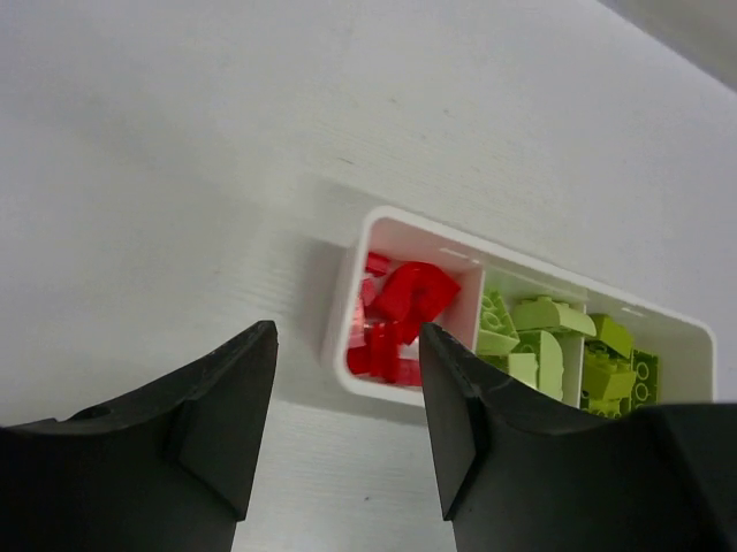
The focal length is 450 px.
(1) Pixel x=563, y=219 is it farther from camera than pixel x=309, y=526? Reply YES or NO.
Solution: YES
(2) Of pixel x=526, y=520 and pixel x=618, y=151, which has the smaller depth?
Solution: Pixel x=526, y=520
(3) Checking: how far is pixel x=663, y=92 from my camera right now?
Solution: ~46.3 cm
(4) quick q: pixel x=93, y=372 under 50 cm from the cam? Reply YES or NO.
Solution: YES
